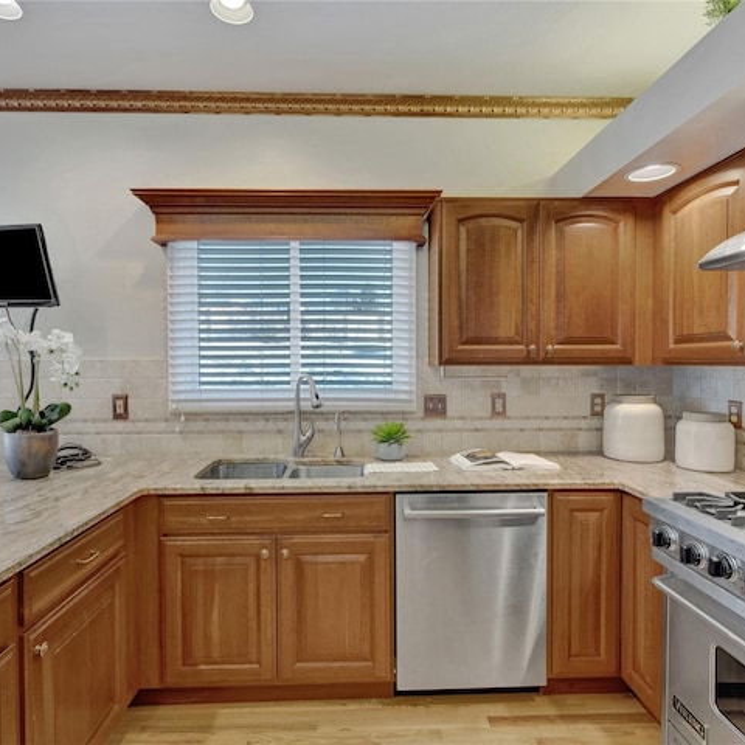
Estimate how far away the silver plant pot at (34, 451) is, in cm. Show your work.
Edge pixels: (2, 444), (59, 444)
Physical size ≈ 22.8 cm
Apparent size = 59 - 2 = 57 px
Focal length ≈ 490 px
Depth = focal length · physical size / apparent size = 490 · 22.8 / 57 = 196.0 cm
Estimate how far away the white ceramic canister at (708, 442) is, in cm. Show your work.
Edge pixels: (674, 442), (736, 442)
Physical size ≈ 26.5 cm
Apparent size = 736 - 674 = 62 px
Depth = focal length · physical size / apparent size = 490 · 26.5 / 62 = 209.4 cm
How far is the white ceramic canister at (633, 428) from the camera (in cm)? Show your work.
Edge pixels: (633, 394), (633, 462)
Physical size ≈ 32.3 cm
Apparent size = 462 - 394 = 68 px
Depth = focal length · physical size / apparent size = 490 · 32.3 / 68 = 232.7 cm
